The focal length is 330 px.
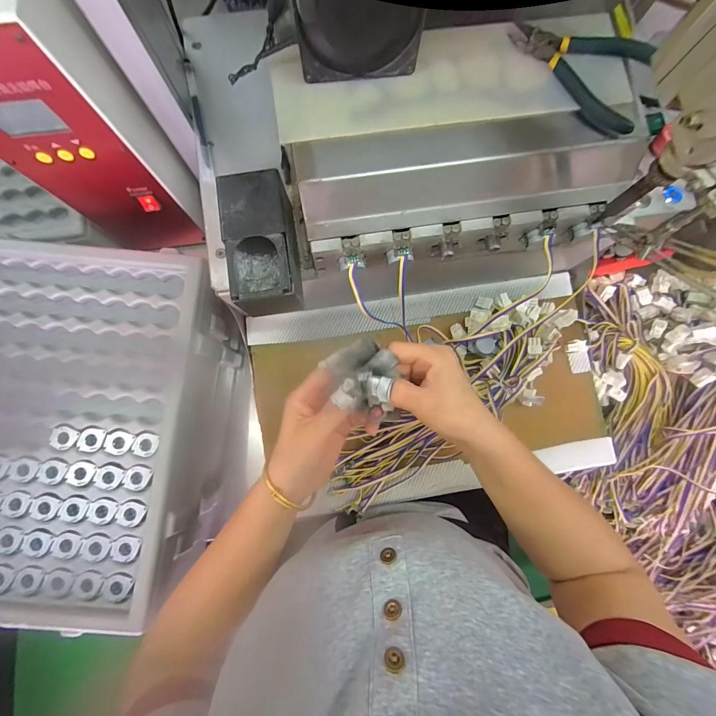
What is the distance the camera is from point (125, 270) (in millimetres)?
386

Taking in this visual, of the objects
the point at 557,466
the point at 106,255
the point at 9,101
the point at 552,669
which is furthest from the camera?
the point at 557,466

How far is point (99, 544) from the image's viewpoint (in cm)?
34.6

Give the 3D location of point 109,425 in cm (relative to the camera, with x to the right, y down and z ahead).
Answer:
(-27.1, 7.3, 36.0)

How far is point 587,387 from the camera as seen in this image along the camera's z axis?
45.0 cm

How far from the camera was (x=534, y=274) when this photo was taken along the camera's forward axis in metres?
0.47

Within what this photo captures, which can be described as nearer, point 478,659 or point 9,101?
point 478,659

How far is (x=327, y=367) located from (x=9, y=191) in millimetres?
535

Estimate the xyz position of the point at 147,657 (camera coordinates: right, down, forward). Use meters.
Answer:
(-0.170, 0.242, 0.267)

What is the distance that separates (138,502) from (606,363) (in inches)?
24.07

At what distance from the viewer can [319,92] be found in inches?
10.75

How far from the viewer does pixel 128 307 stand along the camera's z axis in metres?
0.38

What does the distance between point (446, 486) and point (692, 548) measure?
0.52m

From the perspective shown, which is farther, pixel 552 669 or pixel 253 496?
pixel 253 496

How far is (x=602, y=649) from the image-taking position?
0.21m

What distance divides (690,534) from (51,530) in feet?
3.08

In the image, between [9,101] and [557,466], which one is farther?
[557,466]

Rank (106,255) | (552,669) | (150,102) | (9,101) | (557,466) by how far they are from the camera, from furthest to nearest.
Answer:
(557,466) > (106,255) > (150,102) > (9,101) > (552,669)

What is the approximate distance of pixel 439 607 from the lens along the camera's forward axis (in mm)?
213

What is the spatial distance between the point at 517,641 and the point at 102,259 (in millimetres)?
514

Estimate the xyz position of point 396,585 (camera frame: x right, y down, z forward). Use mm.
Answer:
(27, 157, 227)

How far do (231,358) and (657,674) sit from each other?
1.602 ft

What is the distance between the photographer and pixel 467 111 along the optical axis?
27.2cm
